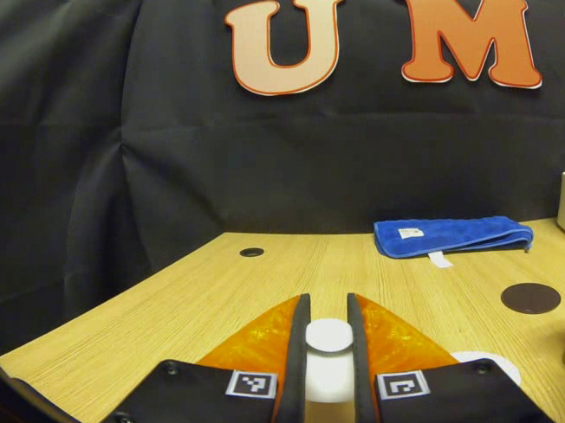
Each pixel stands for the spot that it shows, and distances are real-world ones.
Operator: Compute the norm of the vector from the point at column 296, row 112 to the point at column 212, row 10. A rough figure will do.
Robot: Approximately 40cm.
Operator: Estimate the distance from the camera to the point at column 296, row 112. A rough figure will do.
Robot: Approximately 57cm.
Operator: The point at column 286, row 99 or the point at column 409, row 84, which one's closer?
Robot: The point at column 409, row 84.
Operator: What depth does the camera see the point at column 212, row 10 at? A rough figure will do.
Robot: Approximately 51cm.
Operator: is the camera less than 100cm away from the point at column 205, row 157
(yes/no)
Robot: Yes.
